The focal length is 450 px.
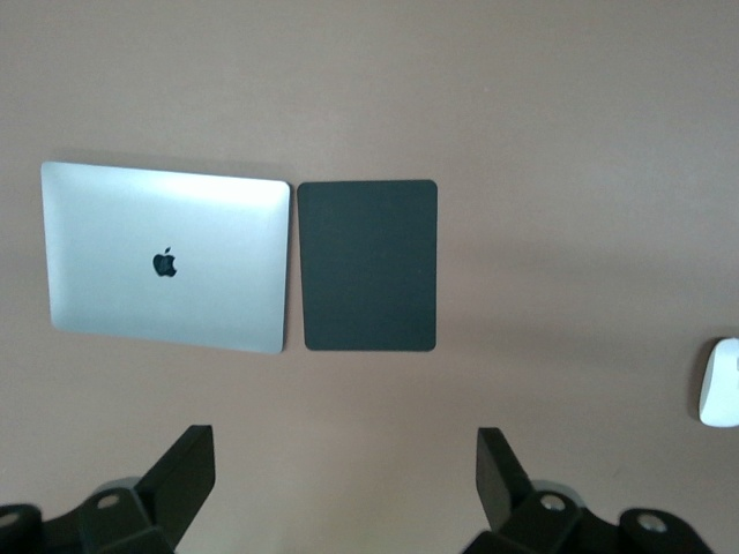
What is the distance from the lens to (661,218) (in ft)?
1.67

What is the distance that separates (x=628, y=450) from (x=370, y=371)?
0.35 metres

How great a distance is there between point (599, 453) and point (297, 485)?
1.312 feet

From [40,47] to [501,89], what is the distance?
0.53 metres

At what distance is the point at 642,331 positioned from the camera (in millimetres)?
538

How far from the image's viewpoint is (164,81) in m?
0.51

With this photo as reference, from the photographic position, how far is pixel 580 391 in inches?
21.91

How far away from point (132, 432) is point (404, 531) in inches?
15.55

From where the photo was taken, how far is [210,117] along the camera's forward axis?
0.52 metres

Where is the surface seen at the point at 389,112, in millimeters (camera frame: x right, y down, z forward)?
(19, -191, 503)

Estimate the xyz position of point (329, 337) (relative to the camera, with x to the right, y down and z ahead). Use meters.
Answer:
(-0.054, 0.069, 0.559)

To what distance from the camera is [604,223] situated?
1.689 feet

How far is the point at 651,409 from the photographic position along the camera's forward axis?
0.56 meters

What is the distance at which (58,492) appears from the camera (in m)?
0.63

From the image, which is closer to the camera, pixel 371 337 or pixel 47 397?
pixel 371 337

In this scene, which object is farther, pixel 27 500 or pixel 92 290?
pixel 27 500

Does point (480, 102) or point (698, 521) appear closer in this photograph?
point (480, 102)

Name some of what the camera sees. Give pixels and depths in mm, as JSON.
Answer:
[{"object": "mouse", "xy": [721, 383], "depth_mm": 522}]
